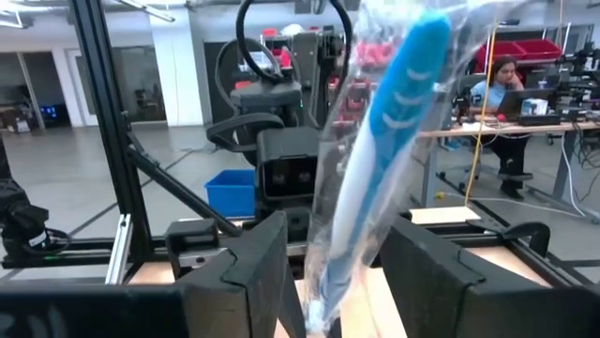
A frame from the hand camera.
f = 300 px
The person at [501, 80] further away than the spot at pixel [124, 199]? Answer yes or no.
yes
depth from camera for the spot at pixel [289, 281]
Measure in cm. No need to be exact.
around 19 centimeters
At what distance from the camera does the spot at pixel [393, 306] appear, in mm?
around 461 millimeters
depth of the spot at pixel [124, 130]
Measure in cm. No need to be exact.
around 52 centimeters
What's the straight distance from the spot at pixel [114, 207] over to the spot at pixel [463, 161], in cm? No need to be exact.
around 387 centimeters
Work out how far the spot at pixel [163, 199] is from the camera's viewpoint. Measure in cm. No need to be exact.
around 304 centimeters
